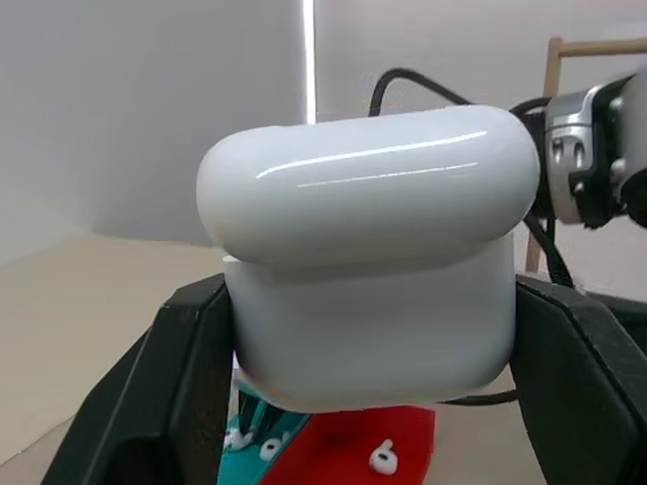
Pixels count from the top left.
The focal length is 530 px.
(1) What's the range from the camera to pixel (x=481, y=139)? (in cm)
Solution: approximately 7.6 centimeters
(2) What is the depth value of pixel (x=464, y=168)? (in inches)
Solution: approximately 2.9 inches
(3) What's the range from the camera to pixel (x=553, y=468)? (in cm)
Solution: approximately 7.6 centimeters
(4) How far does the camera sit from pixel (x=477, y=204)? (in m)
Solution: approximately 0.075 meters
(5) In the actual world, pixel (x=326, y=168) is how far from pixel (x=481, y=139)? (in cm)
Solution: approximately 2.3 centimeters
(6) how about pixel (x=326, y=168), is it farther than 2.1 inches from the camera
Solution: yes
